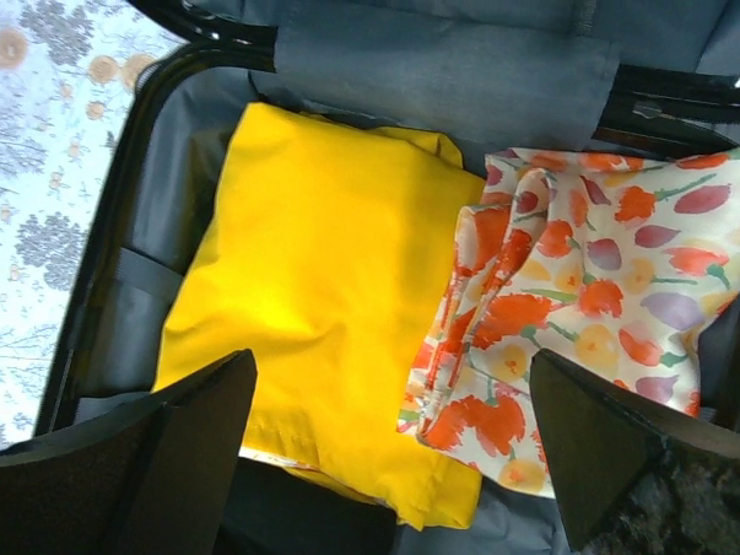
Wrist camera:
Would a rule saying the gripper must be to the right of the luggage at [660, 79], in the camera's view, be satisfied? No.
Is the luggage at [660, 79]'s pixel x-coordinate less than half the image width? No.
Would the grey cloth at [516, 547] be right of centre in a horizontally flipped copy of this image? No.
